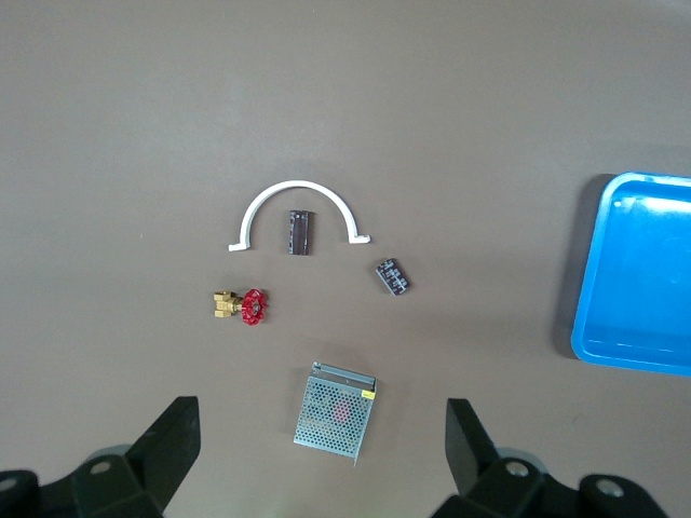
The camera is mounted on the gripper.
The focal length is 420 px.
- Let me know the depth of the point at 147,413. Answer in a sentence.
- From the look of it, the point at 147,413 is 66.7 cm from the camera.
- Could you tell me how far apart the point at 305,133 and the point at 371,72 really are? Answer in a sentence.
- The point at 305,133 and the point at 371,72 are 12.2 cm apart.
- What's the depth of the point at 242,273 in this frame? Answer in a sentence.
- The z-distance from the camera to the point at 242,273 is 62.2 cm.
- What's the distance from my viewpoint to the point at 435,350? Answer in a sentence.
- From the look of it, the point at 435,350 is 62.1 cm from the camera.
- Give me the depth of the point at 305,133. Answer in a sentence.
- Looking through the camera, the point at 305,133 is about 58.4 cm away.
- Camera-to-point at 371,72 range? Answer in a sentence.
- The point at 371,72 sits 56.6 cm from the camera.
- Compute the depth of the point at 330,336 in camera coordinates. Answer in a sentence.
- Relative to the camera, the point at 330,336 sits at a depth of 62.8 cm.
